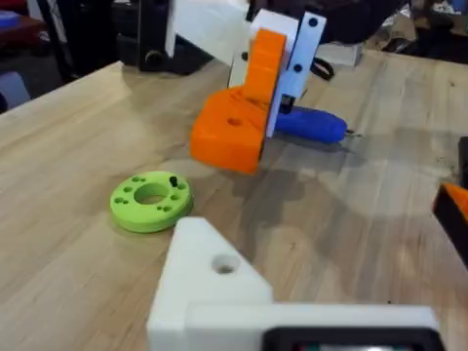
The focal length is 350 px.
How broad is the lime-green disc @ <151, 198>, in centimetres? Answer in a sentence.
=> A gripper closing on the lime-green disc @ <151, 198> needs an opening of about 8.7 centimetres.
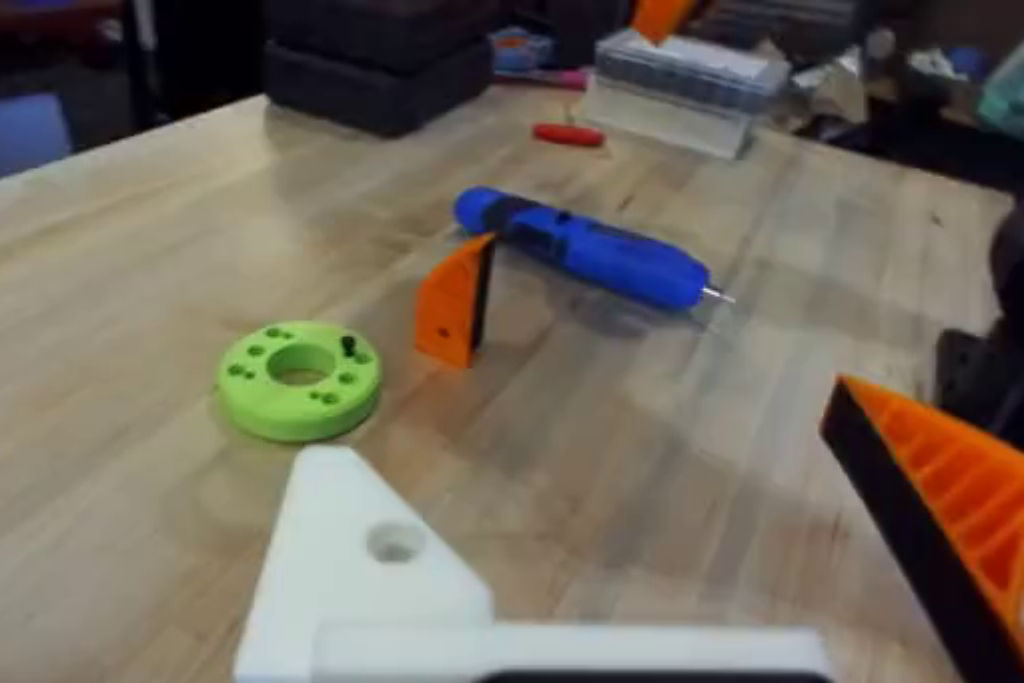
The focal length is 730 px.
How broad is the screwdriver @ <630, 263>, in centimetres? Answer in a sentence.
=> A gripper closing on the screwdriver @ <630, 263> needs an opening of about 4.1 centimetres.
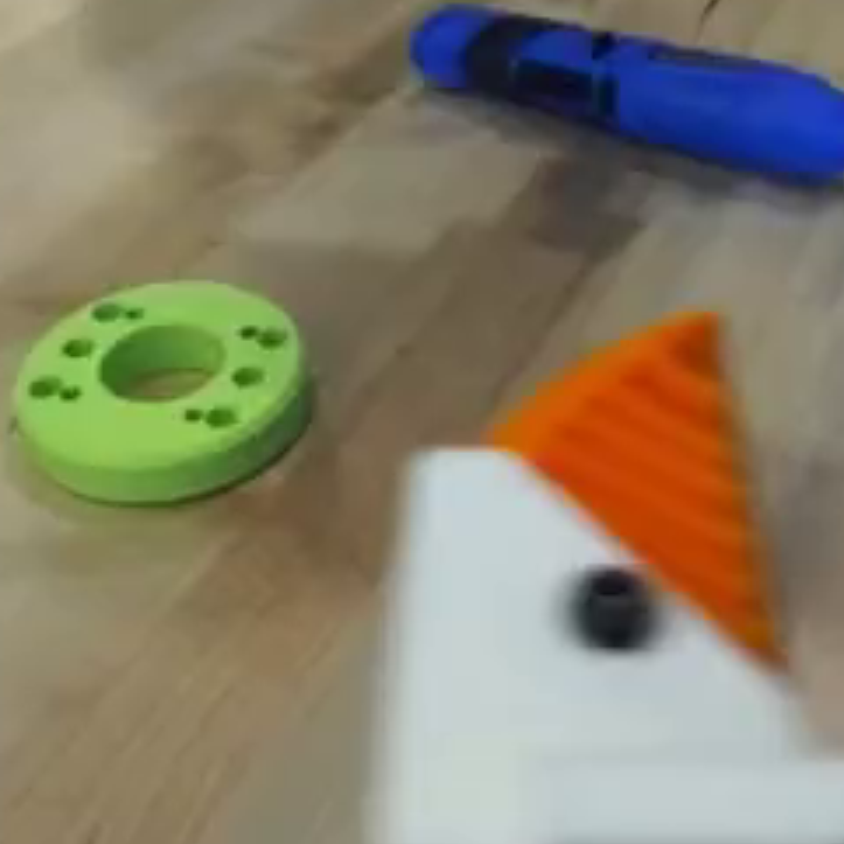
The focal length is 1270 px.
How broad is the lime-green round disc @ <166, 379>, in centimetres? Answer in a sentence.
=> A gripper closing on the lime-green round disc @ <166, 379> needs an opening of about 8.8 centimetres.
